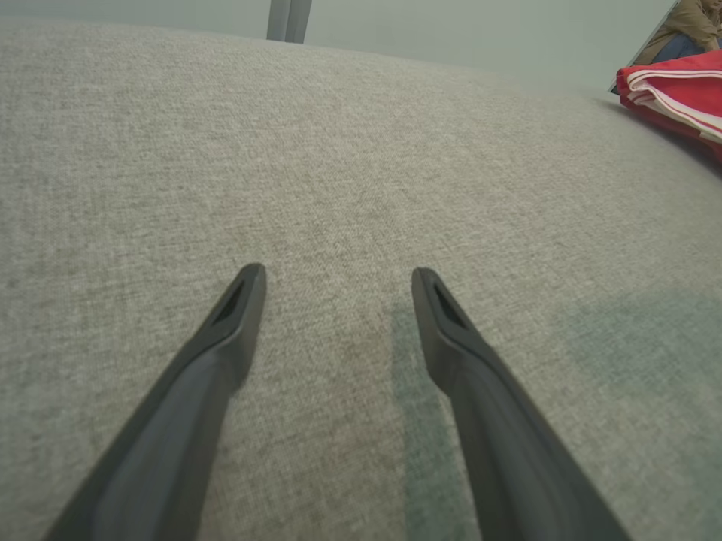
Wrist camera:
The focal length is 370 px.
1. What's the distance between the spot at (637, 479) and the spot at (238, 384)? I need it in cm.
Roughly 11.0 centimetres.
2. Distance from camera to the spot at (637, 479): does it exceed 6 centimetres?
Yes.
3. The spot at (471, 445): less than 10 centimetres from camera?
Yes.
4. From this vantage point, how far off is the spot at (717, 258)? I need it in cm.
Roughly 21.6 centimetres.
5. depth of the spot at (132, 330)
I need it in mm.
Roughly 80 millimetres.
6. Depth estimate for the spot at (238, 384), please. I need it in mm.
Roughly 78 millimetres.
